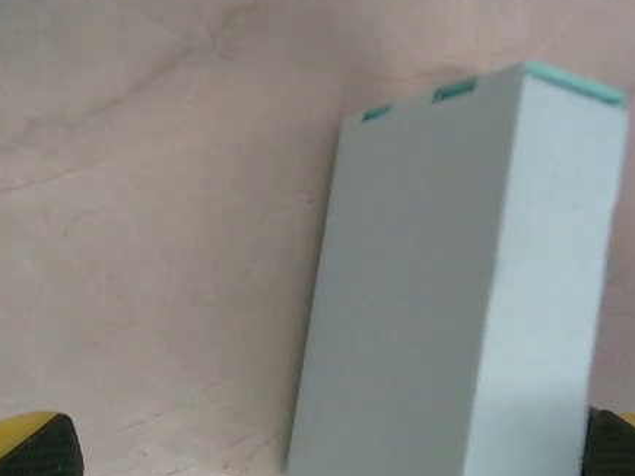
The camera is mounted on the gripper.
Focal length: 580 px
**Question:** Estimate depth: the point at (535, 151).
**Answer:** About 0.146 m from the camera.

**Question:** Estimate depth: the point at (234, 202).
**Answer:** About 0.221 m from the camera.

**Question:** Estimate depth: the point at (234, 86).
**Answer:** About 0.219 m from the camera.

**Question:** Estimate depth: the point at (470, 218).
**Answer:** About 0.154 m from the camera.

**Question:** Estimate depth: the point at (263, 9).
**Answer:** About 0.224 m from the camera.

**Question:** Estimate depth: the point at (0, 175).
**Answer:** About 0.179 m from the camera.

